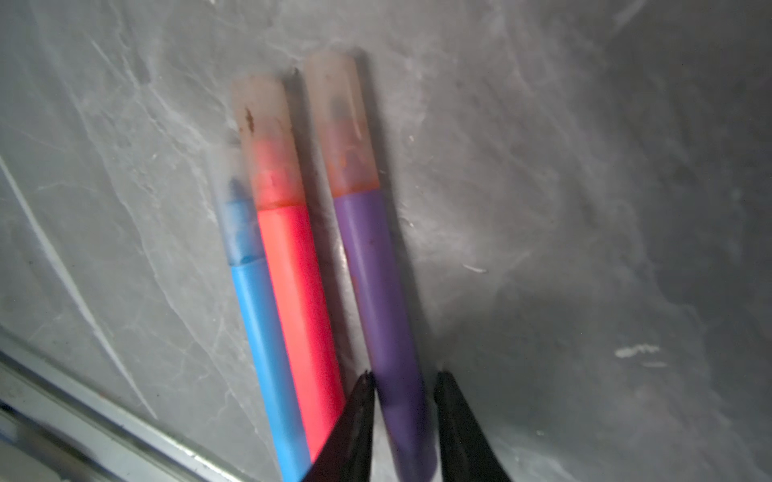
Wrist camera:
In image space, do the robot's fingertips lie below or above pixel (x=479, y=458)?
The robot's fingertips appear above pixel (x=479, y=458) in the image.
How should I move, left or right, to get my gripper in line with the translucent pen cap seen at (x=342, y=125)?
Should be left.
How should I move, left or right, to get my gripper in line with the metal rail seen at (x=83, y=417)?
Should be left.
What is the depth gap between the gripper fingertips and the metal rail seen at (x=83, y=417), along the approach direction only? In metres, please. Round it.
Roughly 0.02 m ahead of the tips.
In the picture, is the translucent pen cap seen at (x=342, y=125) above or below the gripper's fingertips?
In the picture, the translucent pen cap seen at (x=342, y=125) is above the gripper's fingertips.
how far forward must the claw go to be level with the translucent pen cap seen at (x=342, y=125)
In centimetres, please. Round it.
Around 2 cm forward.
